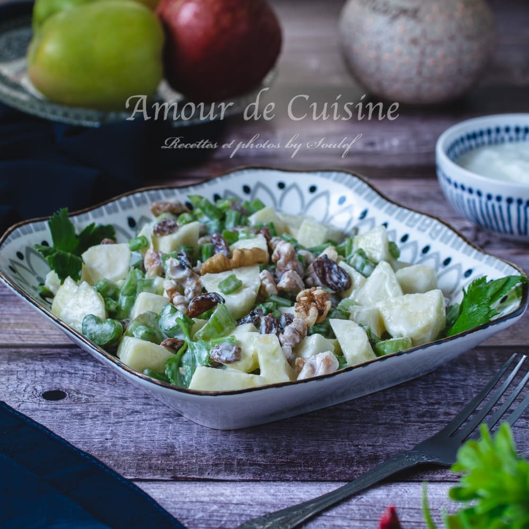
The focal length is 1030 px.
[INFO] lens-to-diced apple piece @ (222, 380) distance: 0.382 meters
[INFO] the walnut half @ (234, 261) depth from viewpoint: 0.446 meters
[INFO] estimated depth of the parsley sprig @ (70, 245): 0.474 meters
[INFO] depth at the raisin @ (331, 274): 0.446 meters
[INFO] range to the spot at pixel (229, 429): 0.405 meters
